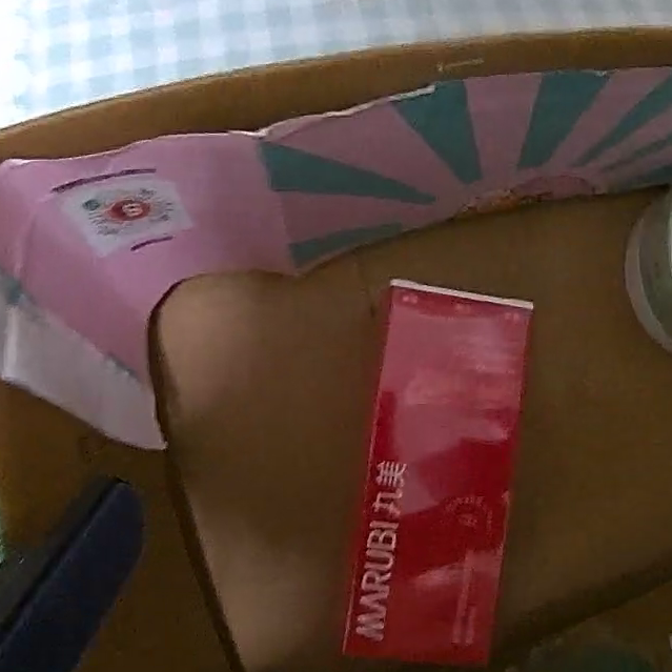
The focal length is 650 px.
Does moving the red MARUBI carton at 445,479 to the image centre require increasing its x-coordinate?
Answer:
No.
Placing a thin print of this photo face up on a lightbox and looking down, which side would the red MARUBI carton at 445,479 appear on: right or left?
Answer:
Right.
